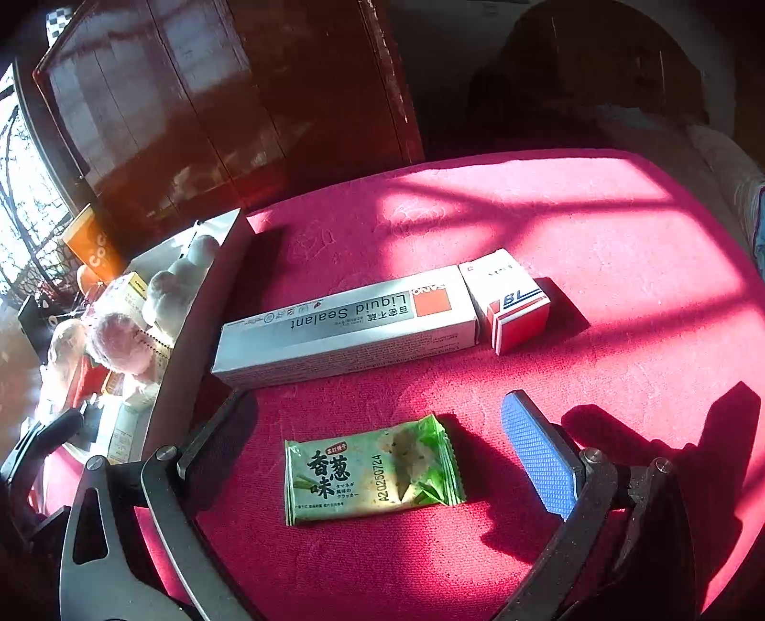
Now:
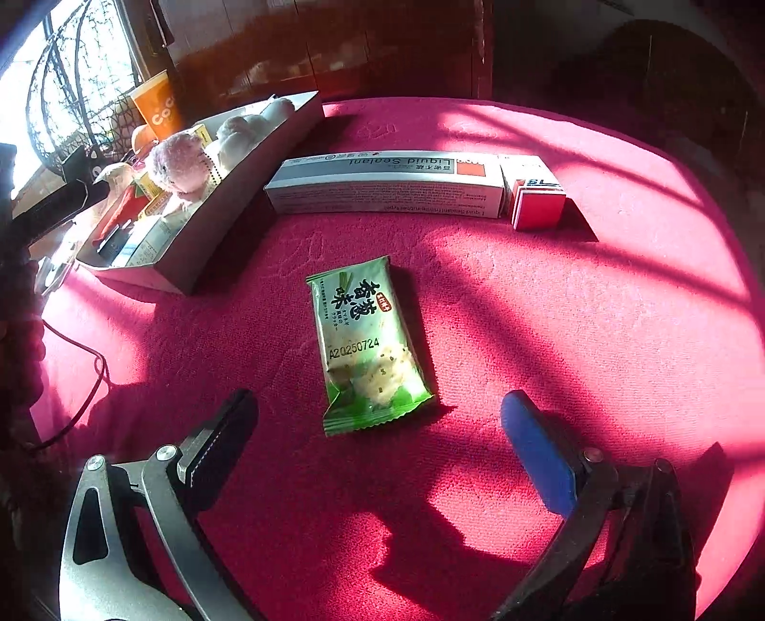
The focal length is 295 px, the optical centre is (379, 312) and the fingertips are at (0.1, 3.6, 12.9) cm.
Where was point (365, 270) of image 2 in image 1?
[346, 452]
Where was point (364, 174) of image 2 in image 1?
[311, 343]
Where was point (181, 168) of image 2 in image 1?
[121, 356]
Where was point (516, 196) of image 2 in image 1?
[493, 325]
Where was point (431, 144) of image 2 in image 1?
[375, 254]
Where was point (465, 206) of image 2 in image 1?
[436, 348]
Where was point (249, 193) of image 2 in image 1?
[201, 359]
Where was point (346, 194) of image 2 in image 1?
[300, 368]
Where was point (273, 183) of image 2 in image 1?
[219, 364]
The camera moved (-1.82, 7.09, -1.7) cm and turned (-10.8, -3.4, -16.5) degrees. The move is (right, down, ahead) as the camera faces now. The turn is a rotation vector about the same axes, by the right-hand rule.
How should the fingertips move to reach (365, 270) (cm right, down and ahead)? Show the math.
In image 1: (346, 452)
Lens distortion: too large to triangulate
Estimated depth ≈ 16.2 cm
Right of the camera = (x − centre x) × depth / focal length = (365 − 379) × 16.2 / 295 = -0.8 cm
Down from the camera = (y − centre y) × depth / focal length = (270 − 312) × 16.2 / 295 = -2.3 cm
From the fingertips = (right, down, depth) − fingertips = (-0.8, -2.3, 16.2) − (0.1, 3.6, 12.9) = (-0.9, -5.9, 3.3) cm
Would closing now pinch that exact spot? no
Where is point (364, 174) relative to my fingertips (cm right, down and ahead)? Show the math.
In image 1: (311, 343)
Lens distortion: too large to triangulate
Estimated depth ≈ 18.7 cm
Right of the camera ≈ -1.0 cm
Down from the camera ≈ -9.5 cm
From the fingertips = (right, down, depth) − fingertips = (-1.0, -9.5, 18.7) − (0.1, 3.6, 12.9) = (-1.1, -13.1, 5.8) cm
Would closing now pinch that exact spot? no
